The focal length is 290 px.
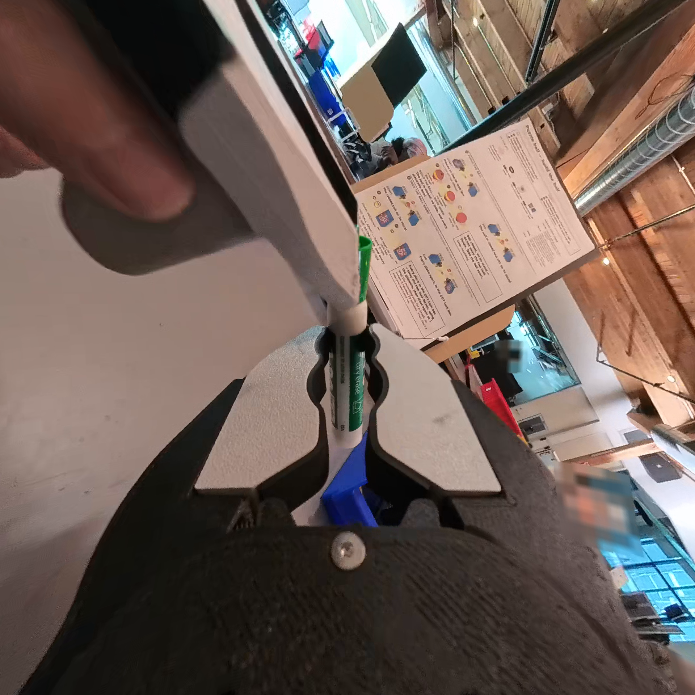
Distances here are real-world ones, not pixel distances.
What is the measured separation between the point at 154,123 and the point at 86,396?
18.7 cm

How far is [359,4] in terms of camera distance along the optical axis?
15.685 feet

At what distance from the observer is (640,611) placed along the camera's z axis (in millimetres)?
3279

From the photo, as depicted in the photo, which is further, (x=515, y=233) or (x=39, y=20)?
(x=515, y=233)

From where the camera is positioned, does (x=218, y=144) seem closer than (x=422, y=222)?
Yes

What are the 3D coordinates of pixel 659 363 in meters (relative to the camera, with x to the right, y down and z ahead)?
(5.306, 0.268, 4.955)

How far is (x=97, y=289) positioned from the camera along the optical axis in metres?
0.210

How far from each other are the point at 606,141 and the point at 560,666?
15.178ft

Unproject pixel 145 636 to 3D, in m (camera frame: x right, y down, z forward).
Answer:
(-0.028, 0.041, 0.041)

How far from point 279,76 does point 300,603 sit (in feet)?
0.421

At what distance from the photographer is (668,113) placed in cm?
206.6

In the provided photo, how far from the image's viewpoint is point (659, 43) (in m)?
2.050

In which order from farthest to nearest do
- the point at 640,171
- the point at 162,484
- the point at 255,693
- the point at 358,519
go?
the point at 640,171, the point at 358,519, the point at 162,484, the point at 255,693

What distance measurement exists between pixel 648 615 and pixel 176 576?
548.6 cm

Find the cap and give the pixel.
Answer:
(364, 263)

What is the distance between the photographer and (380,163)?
2.080 metres

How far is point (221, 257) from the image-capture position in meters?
0.349

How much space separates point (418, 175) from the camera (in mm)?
509
